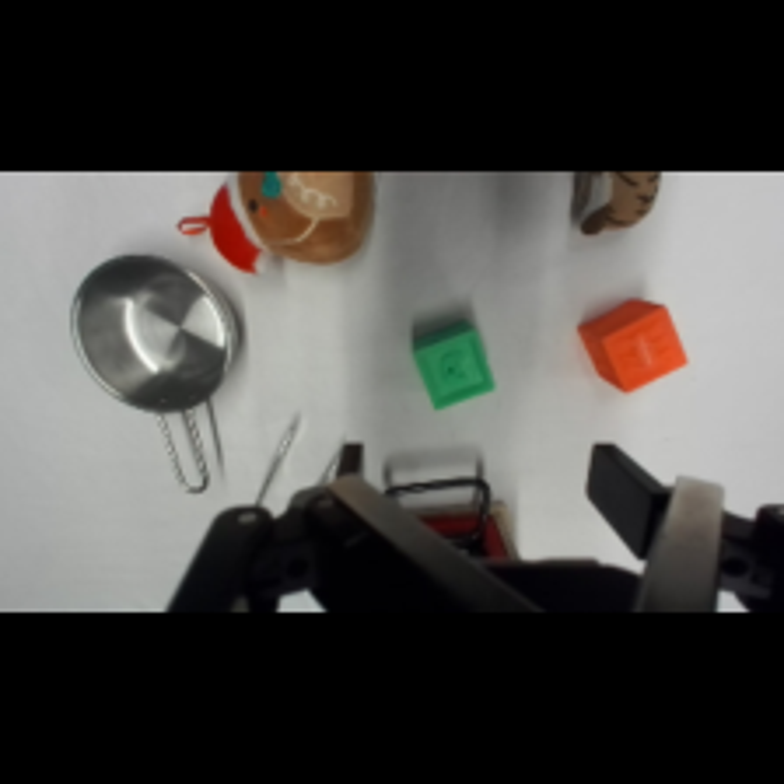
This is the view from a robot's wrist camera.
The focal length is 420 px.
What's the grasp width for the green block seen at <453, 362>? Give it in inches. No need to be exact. 2
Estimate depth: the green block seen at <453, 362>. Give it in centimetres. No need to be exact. 35
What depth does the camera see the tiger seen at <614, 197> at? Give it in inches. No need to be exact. 12
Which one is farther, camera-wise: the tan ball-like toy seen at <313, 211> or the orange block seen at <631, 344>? orange block
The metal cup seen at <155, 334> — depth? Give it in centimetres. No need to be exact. 40
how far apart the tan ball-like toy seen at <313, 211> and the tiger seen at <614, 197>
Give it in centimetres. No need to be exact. 22
